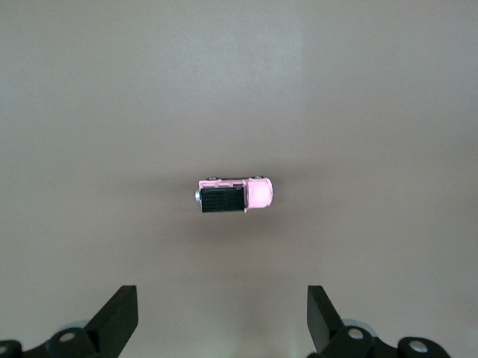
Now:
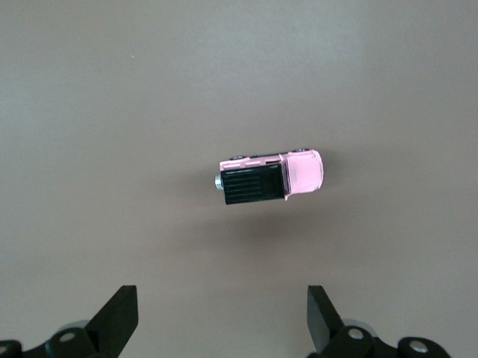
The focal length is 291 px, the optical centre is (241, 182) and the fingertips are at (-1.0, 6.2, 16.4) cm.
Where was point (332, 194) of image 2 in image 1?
[279, 206]
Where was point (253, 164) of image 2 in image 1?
[224, 185]
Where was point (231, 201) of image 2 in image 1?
[206, 210]
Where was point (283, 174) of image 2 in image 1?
[244, 194]
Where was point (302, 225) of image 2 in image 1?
[255, 230]
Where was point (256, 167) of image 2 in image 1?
[226, 188]
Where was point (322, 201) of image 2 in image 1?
[271, 214]
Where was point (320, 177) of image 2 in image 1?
[270, 198]
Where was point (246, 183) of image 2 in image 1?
[218, 198]
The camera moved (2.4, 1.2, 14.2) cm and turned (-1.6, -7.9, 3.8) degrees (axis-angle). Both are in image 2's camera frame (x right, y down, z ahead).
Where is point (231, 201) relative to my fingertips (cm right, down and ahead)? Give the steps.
In image 1: (206, 210)
Lens distortion: small
Without the rotation = (206, 210) rotated by (1.6, 7.9, -3.8) degrees = (248, 203)
Shift in x = 248 - 231 = 17 px
Pixels from centre = 248 - 241 = 7 px
Depth = (focal length * move right - pixels from centre * move ahead) / shift = (291 * 2.4 - 7 * 14.2) / 17 = (698.4 - 99.4) / 17 = 599 / 17 = 35.2 cm
Right of the camera = (x - centre x) * depth / focal length = (231 - 241) * 35.2 / 291 = -1.2 cm
Down from the camera = (y - centre y) * depth / focal length = (201 - 182) * 35.2 / 291 = 2.3 cm
Offset = (right, down, depth) - fingertips = (-1.2, 2.3, 35.2) - (-1.0, 6.2, 16.4) = (-0.2, -3.9, 18.8) cm
Between the fingers? no
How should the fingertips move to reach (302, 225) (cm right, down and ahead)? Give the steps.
In image 1: (255, 230)
Lens distortion: small
Without the rotation = (255, 230) rotated by (1.6, 7.9, -3.8) degrees = (299, 220)
Shift in y = 220 - 225 = -5 px, too small to triangulate
Depth by eye ~ 39.3 cm
Right of the camera = (x - centre x) * depth / focal length = (302 - 241) * 39.3 / 291 = 8.2 cm
Down from the camera = (y - centre y) * depth / focal length = (225 - 182) * 39.3 / 291 = 5.8 cm
Offset = (right, down, depth) - fingertips = (8.2, 5.8, 39.3) - (-1.0, 6.2, 16.4) = (9.2, -0.4, 22.9) cm
Between the fingers? no
